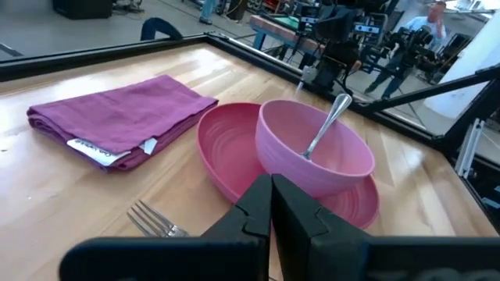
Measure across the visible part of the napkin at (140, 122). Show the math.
Real size ≈ 22.3 cm
Opposite edges: (59, 142), (215, 105)
Apparent size = √((215 - 59)² + (142 - 105)²) = 160 px
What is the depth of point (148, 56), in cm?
53.2
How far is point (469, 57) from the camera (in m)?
3.127
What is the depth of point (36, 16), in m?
2.589
